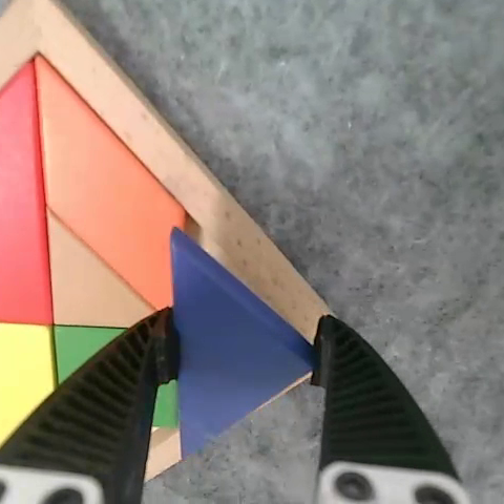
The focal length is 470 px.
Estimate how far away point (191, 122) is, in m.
0.120
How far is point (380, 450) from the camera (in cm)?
8.2
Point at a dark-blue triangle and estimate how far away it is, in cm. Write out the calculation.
Location: (243, 354)
Endpoints: (180, 342), (301, 336)
Size in pixels = sqrt((301 - 180)^2 + (342 - 336)^2) = 121 px
Actual size ≈ 3.2 cm
Distance = focal length * actual size / size in pixels = 470 * 3.2 / 121 = 12.4 cm
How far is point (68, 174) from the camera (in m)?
0.116
